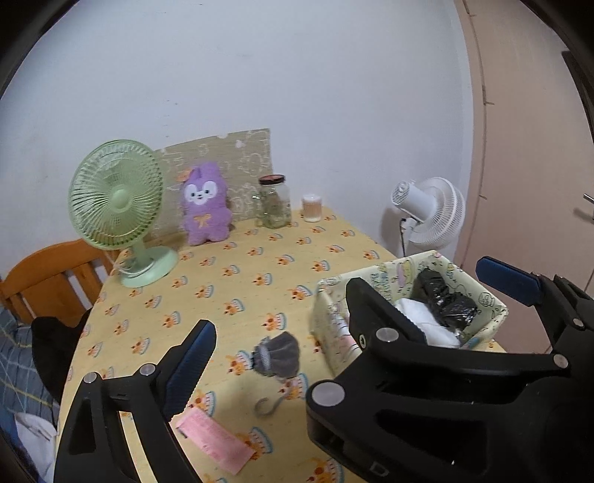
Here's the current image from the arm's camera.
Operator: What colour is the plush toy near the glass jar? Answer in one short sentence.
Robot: The plush toy is mainly purple.
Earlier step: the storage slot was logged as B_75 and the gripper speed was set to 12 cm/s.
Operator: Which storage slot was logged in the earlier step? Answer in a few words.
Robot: Slot B_75
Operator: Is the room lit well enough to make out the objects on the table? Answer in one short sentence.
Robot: Yes, the room is lit well enough to make out the objects on the table.
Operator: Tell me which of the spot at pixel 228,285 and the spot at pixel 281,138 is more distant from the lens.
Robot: spot at pixel 281,138
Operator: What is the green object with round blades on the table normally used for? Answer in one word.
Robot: Cooling
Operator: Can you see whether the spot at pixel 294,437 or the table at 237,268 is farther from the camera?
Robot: table at 237,268
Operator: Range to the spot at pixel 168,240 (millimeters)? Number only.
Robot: 612
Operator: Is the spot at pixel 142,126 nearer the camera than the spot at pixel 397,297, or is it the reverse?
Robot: spot at pixel 397,297
